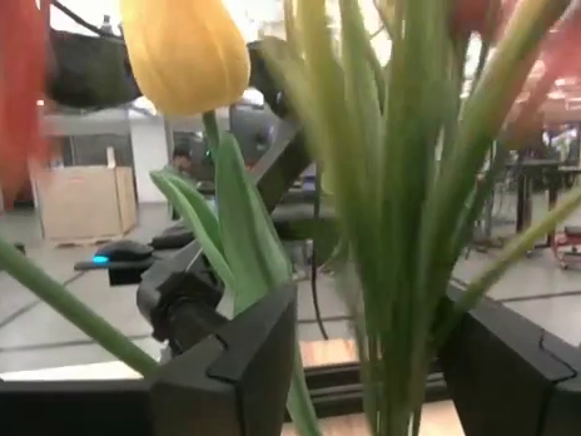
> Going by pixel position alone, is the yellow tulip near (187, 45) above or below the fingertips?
In the picture, the yellow tulip near (187, 45) is above the fingertips.
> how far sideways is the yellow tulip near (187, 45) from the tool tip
Roughly 4.9 centimetres to the left.
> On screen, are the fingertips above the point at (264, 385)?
Yep.
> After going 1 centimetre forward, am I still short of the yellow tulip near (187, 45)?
yep
